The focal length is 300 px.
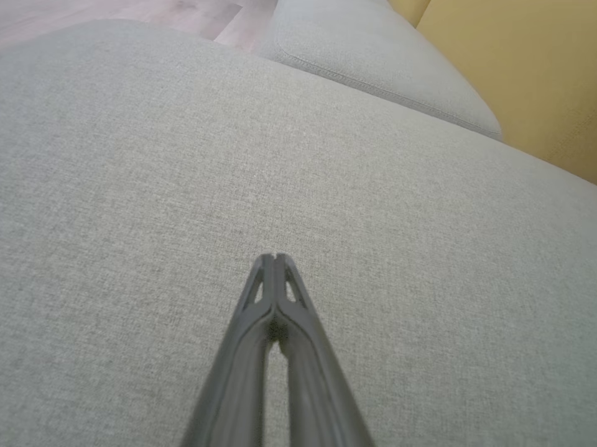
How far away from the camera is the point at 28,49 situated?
0.25 meters

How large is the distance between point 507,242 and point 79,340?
0.983ft

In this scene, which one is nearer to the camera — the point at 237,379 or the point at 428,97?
the point at 237,379

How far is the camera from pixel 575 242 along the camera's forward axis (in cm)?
29.7

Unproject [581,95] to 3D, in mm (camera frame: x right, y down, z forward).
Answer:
(535, -242, 598)

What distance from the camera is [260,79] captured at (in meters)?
0.33

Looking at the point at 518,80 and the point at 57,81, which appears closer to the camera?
the point at 57,81

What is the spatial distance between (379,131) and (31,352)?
322 millimetres

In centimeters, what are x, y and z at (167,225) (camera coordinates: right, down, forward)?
(-7.4, 0.1, 16.6)

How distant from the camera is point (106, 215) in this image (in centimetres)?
15.7

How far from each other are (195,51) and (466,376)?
39.0cm

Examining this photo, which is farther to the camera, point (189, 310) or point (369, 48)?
point (369, 48)

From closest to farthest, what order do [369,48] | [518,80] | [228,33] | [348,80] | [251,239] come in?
[251,239], [348,80], [369,48], [518,80], [228,33]

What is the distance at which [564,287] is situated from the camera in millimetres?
244

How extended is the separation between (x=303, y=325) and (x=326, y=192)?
161 millimetres

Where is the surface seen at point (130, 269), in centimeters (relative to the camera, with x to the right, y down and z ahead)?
(-8.4, 2.3, 14.5)

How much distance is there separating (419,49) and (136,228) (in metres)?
0.90

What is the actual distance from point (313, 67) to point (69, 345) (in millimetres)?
586

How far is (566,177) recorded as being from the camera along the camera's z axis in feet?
1.43

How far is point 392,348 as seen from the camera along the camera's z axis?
0.546ft

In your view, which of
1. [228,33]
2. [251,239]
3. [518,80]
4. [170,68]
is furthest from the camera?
[228,33]

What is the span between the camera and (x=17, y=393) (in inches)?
4.03

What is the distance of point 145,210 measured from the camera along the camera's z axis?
167mm
